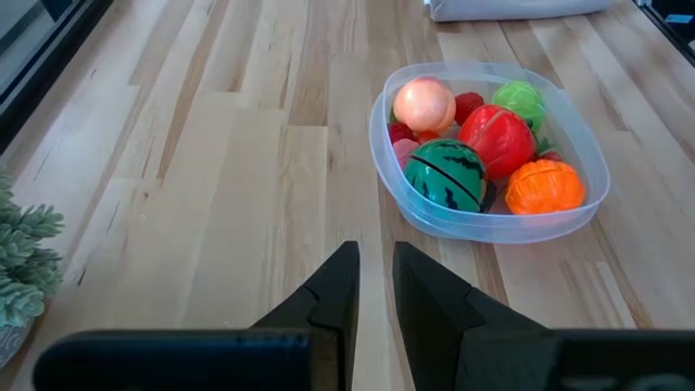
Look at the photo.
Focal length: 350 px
1. If the robot kept only the right half of the image, would the light green ball seen at (517, 97) still be visible?
A. yes B. no
A
2. If someone blew on the small red berry seen at (469, 101) from the side facing away from the middle of the photo, which way would it drift in the image, left or right?
A. right B. left
B
3. Suppose the light green ball seen at (517, 97) gets flicked horizontally so it crosses the whole picture before leaving. Does it go left or right?
A. left B. right
A
4. If the small red berry seen at (469, 101) were pushed to the right in the image, would it end up nearer the photo's centre?
A. no B. yes
A
